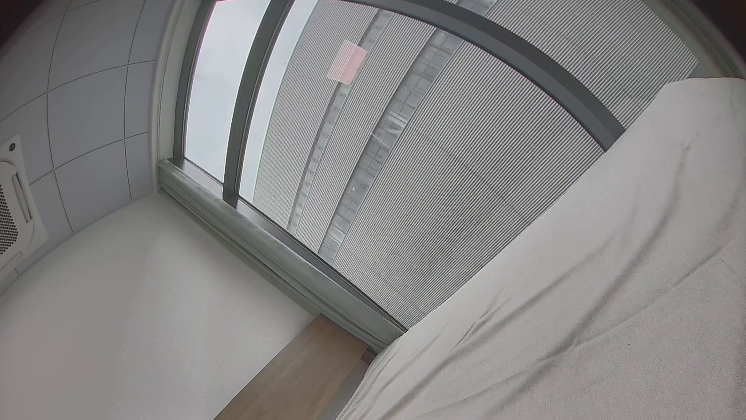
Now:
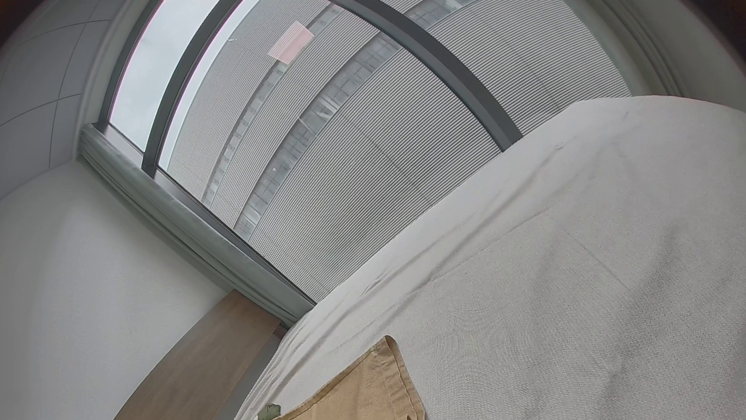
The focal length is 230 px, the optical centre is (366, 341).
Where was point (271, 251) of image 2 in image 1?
[357, 275]
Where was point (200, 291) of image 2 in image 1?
[288, 316]
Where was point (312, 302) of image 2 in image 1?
[402, 328]
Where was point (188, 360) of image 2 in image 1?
[274, 385]
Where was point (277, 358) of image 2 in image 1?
[363, 389]
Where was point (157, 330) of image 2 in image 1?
[244, 354]
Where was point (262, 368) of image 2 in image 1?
[347, 395]
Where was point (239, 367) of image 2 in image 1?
[324, 394]
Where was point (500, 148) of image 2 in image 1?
[602, 146]
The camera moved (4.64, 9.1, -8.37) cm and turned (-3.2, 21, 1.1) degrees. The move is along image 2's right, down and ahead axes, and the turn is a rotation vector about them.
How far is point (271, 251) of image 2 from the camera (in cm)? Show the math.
In image 1: (357, 275)
Lens distortion: too large to triangulate
Depth ≈ 134.0 cm
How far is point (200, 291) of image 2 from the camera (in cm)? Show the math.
In image 1: (288, 316)
Lens distortion: too large to triangulate
Depth ≈ 129.0 cm
